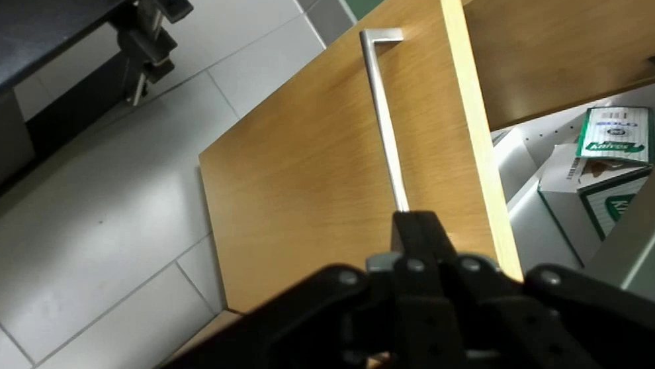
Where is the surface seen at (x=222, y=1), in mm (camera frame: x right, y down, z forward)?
(-225, -392, 1045)

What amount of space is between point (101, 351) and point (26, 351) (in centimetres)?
11.0

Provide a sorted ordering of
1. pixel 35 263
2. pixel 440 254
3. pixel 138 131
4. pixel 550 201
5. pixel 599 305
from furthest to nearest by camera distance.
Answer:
pixel 138 131
pixel 35 263
pixel 550 201
pixel 440 254
pixel 599 305

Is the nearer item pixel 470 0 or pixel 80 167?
pixel 470 0

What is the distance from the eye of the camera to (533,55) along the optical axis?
2.380 ft

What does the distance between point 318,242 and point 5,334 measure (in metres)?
0.586

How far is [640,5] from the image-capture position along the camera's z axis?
1.929 ft

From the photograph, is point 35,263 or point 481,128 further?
point 35,263

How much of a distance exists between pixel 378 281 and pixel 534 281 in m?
0.038

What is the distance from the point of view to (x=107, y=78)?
850 millimetres

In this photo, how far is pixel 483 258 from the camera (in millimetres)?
130

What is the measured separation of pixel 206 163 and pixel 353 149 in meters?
0.411

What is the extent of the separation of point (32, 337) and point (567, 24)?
3.031ft

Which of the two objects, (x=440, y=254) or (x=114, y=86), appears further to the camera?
(x=114, y=86)

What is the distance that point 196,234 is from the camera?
91.4 centimetres

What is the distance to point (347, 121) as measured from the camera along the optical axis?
1.474 ft

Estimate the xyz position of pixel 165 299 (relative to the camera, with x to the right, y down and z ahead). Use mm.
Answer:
(-293, 208, 872)

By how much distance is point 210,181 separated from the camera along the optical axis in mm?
788

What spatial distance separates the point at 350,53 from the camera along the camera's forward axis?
434mm

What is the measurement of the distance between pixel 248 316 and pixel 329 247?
38.9cm

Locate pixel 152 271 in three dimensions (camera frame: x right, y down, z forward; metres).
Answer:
(-0.315, 0.156, 0.870)

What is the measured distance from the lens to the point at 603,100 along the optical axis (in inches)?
31.11

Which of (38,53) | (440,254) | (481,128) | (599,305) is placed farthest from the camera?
(481,128)
